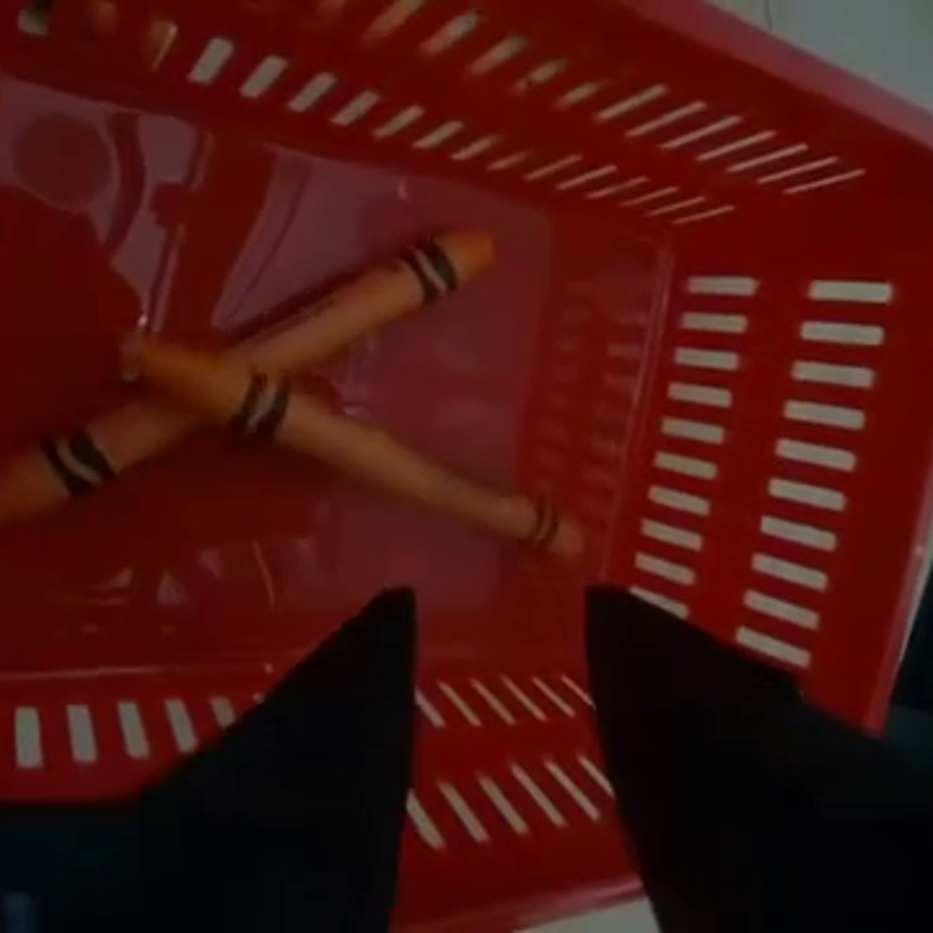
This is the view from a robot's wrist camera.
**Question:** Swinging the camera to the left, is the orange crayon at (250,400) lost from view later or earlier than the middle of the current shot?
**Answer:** later

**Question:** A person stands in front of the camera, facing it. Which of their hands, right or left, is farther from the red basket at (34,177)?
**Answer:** left

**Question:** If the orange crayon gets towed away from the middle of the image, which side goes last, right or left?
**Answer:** right

